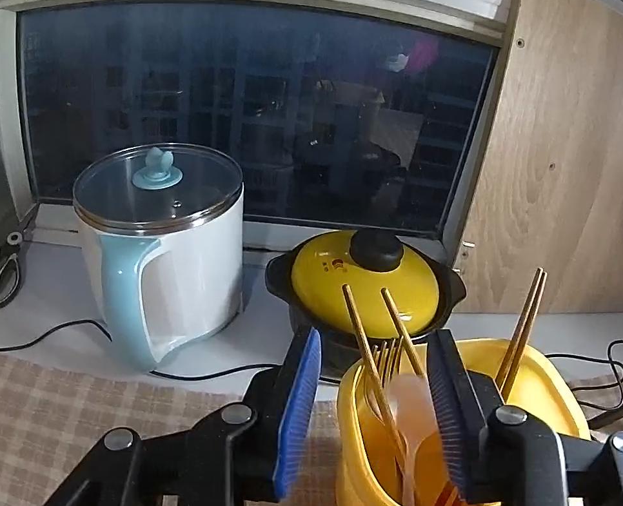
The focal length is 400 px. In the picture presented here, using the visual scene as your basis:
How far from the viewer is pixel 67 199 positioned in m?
0.52

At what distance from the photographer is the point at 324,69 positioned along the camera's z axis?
0.43 meters

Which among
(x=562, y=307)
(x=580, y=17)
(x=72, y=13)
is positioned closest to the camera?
(x=580, y=17)

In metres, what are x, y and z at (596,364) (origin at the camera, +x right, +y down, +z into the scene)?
(0.365, 0.152, 0.406)

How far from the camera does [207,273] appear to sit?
0.34 metres

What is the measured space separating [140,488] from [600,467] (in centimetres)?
9.2

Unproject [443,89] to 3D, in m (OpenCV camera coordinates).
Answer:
(0.157, -0.201, 0.440)

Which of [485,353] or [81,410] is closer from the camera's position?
[485,353]

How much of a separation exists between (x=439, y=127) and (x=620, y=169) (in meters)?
0.25

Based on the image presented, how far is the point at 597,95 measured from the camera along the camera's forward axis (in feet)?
1.10

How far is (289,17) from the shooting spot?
0.39m

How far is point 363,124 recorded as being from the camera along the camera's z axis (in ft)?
1.54

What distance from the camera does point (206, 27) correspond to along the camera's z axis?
1.297ft

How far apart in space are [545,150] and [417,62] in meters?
0.18

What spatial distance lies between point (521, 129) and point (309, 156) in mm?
260

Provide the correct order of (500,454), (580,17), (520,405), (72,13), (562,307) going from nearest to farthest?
(500,454)
(520,405)
(580,17)
(72,13)
(562,307)

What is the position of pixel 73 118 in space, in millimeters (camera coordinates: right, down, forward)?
(-331, -176, 450)

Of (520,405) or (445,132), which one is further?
(445,132)

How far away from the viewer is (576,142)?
0.36 m

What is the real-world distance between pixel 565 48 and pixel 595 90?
66 mm

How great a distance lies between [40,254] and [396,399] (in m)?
0.50

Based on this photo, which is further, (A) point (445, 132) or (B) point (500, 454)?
(A) point (445, 132)

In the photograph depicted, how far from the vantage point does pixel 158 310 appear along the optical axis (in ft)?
1.07
